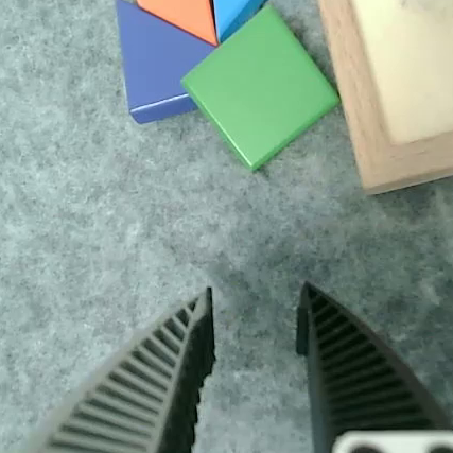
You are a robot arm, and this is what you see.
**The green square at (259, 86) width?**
I'd estimate 0.035 m.

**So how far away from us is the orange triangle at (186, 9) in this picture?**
It's roughly 0.161 m from the lens.

